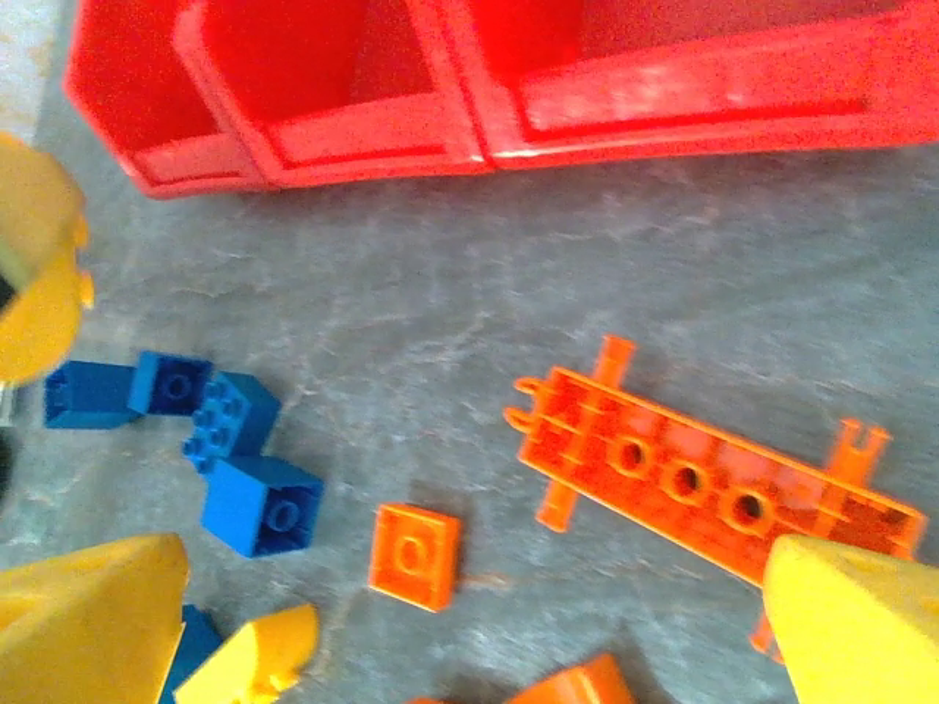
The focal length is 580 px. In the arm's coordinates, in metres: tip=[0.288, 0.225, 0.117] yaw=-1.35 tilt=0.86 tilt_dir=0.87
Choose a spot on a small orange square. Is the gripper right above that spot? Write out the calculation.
Small orange square: at (413, 571)
Spot straight below the gripper: (643, 521)
Error right in the image ~ -0.090 m
Error up in the image ~ -0.023 m
Image right, in the arm's axes = (cos(yaw), sin(yaw)) = (cos(-1.35), sin(-1.35)) = (0.219, -0.976)
Image up, in the arm's axes = (-sin(yaw), cos(yaw)) = (0.976, 0.219)
Move = error right * image right + error up * image up = -0.090 * (0.219, -0.976) + (-0.023) * (0.976, 0.219) = (-0.042, 0.083) m
New position = tip + move = (0.288, 0.225) + (-0.042, 0.083) = (0.246, 0.308) m
Distance to move = sqrt((-0.042)**2 + 0.083**2) = 0.093 m
Lined up (within 0.02 m)? 0.093 >= 0.02, so no
